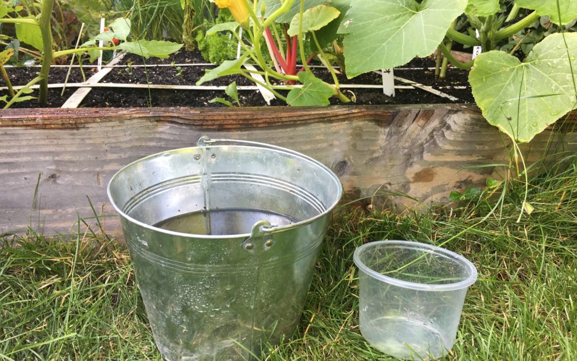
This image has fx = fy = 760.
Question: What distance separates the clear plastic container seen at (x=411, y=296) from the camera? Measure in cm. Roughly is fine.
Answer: ~112 cm

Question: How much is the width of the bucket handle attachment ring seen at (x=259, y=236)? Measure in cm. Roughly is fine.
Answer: ~4 cm

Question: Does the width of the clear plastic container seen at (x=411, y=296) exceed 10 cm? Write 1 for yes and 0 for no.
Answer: 1

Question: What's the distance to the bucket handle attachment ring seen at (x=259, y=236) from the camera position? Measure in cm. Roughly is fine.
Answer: ~93 cm

